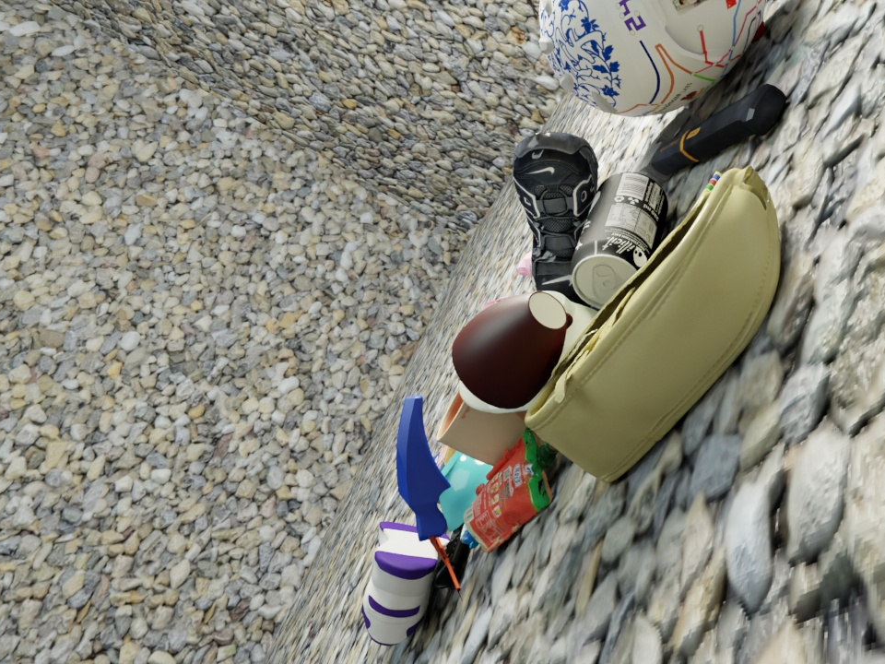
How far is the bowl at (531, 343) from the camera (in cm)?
83.1
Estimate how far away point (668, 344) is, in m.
0.598
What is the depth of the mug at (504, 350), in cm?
72.3
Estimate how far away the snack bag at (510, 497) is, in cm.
82.9
